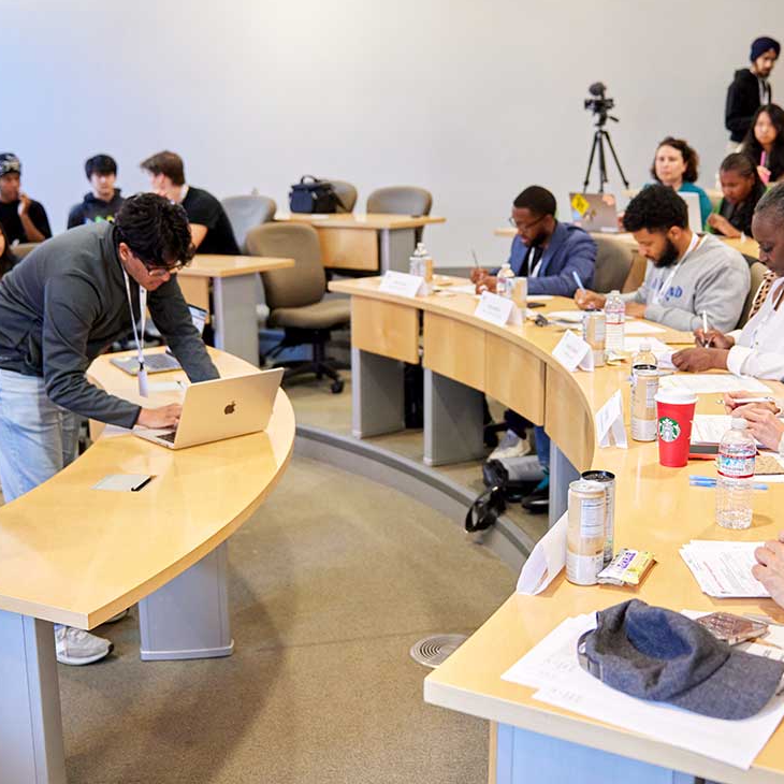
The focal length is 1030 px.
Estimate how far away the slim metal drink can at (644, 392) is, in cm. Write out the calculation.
Edge pixels: (644, 342), (644, 441)
True size ≈ 22.7 cm
Apparent size = 441 - 342 = 99 px
Distance = focal length * true size / apparent size = 1030 * 22.7 / 99 = 236.2 cm
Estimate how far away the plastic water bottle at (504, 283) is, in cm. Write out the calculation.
Edge pixels: (507, 263), (502, 296)
True size ≈ 14.1 cm
Apparent size = sqrt((507 - 502)^2 + (296 - 263)^2) = 33 px
Distance = focal length * true size / apparent size = 1030 * 14.1 / 33 = 440.1 cm
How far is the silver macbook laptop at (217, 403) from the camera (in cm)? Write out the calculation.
Edge pixels: (132, 430), (275, 399)
True size ≈ 37.7 cm
Apparent size = sqrt((275 - 132)^2 + (430 - 399)^2) = 146 px
Distance = focal length * true size / apparent size = 1030 * 37.7 / 146 = 266.0 cm
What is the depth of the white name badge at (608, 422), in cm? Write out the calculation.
Edge pixels: (614, 392), (622, 448)
True size ≈ 12.7 cm
Apparent size = sqrt((622 - 614)^2 + (448 - 392)^2) = 57 px
Distance = focal length * true size / apparent size = 1030 * 12.7 / 57 = 229.5 cm
